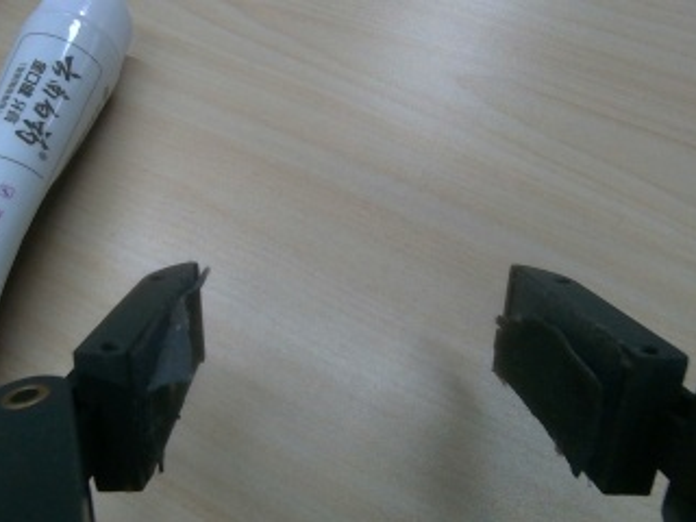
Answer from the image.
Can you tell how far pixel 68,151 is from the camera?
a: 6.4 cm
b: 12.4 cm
b: 12.4 cm
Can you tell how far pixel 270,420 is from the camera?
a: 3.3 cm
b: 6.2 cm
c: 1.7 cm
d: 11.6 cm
d: 11.6 cm
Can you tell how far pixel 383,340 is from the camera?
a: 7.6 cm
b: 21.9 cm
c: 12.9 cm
c: 12.9 cm
